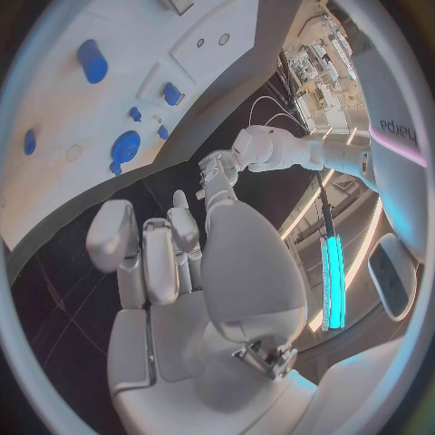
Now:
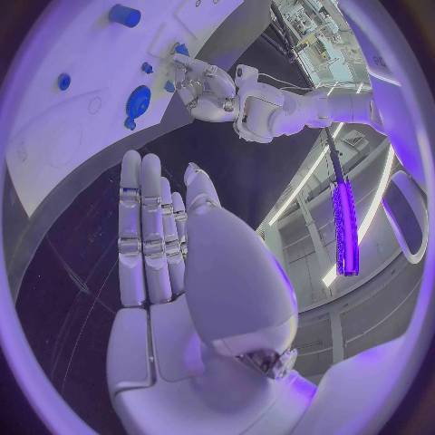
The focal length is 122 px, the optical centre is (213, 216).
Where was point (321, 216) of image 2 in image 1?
[309, 258]
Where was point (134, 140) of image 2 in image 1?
[121, 180]
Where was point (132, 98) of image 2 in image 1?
[118, 143]
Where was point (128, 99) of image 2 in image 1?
[113, 144]
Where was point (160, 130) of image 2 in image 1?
[152, 168]
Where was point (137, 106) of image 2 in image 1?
[123, 152]
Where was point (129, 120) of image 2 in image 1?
[114, 165]
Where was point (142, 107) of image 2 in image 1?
[130, 153]
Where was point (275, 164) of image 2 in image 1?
[267, 209]
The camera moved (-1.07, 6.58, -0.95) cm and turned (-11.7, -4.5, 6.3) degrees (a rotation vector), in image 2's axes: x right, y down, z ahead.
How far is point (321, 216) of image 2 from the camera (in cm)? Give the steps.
Match in image 1: (309, 258)
Lens distortion: too large to triangulate
Estimated depth ≈ 214.8 cm
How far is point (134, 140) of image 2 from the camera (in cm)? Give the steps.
Match in image 1: (121, 180)
Lens distortion: too large to triangulate
Estimated depth ≈ 27.3 cm
